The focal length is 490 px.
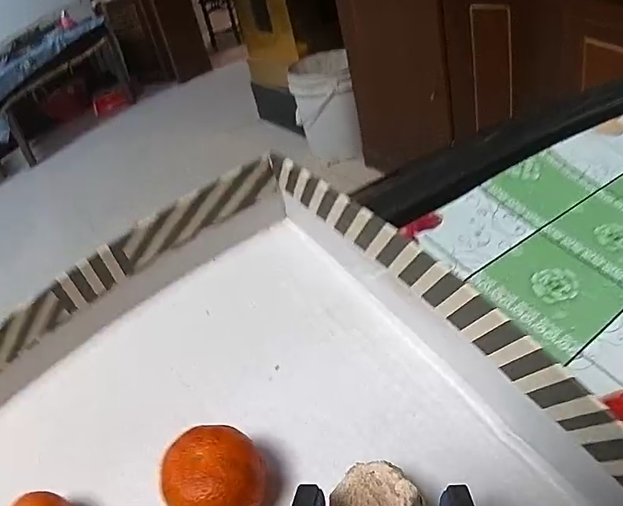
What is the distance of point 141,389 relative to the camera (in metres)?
0.181

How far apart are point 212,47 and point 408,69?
10.043 ft

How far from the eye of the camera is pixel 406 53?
1.325 meters

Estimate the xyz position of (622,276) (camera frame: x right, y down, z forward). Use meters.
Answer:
(0.135, 0.004, 0.187)

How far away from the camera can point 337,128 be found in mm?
1780

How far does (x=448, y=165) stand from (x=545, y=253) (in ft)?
0.266

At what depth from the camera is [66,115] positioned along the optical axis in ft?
11.208

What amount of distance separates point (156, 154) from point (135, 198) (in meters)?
0.424

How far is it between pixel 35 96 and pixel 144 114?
38.92 inches

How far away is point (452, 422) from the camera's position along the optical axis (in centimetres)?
14.5

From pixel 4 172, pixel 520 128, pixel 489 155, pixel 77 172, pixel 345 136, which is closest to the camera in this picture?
pixel 489 155

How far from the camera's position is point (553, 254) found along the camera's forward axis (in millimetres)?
205

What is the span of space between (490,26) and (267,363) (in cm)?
124.9

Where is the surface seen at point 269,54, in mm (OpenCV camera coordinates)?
(-201, -878, 2049)

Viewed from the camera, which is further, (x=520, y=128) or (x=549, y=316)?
(x=520, y=128)

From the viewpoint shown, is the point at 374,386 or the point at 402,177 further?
the point at 402,177

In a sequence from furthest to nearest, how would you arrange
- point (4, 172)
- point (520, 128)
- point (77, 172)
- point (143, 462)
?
point (4, 172)
point (77, 172)
point (520, 128)
point (143, 462)

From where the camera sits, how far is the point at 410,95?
4.645ft

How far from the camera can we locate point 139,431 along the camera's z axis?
167 mm

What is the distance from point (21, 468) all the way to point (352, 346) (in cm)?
14.5

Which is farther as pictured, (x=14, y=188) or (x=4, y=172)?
(x=4, y=172)

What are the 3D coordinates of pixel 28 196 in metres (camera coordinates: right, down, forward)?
(-1.707, -0.442, 2.656)

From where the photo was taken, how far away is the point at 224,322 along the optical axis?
0.197 metres
